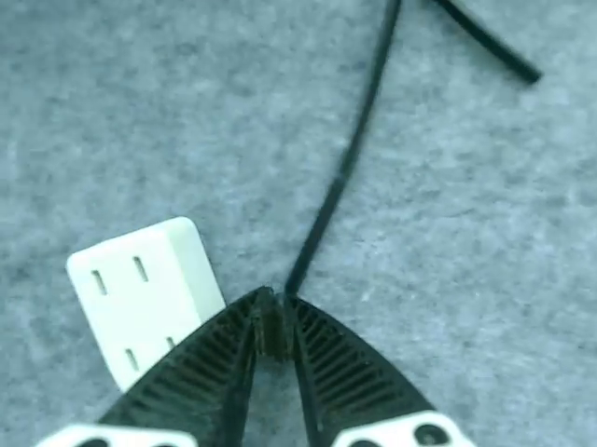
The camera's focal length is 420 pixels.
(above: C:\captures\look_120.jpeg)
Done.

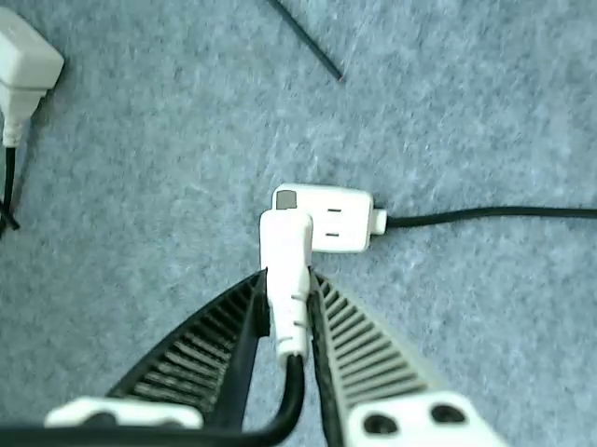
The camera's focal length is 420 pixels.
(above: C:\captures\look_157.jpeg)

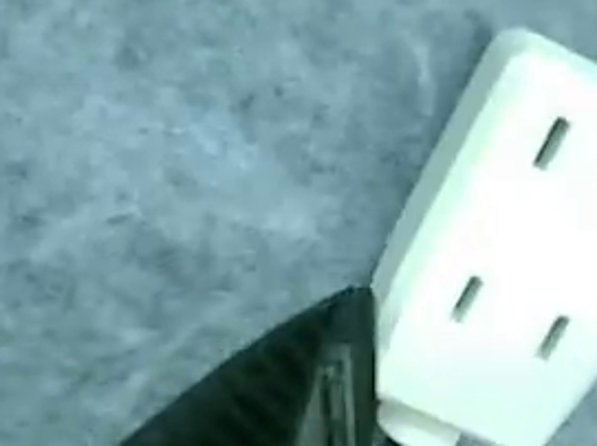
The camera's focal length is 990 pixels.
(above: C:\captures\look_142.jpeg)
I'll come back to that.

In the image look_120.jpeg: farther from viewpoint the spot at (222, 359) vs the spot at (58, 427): spot at (58, 427)
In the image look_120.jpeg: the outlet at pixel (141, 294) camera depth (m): 0.115
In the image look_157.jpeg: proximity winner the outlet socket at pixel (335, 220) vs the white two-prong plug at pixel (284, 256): white two-prong plug
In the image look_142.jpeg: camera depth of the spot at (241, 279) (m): 0.142
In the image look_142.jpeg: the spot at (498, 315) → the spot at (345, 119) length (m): 0.034
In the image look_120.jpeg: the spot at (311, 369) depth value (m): 0.096
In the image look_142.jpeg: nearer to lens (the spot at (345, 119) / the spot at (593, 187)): spot at (593, 187)
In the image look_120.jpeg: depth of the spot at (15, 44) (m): 0.130
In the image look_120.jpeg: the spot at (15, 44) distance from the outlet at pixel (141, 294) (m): 0.089
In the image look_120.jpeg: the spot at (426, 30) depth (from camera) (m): 0.118
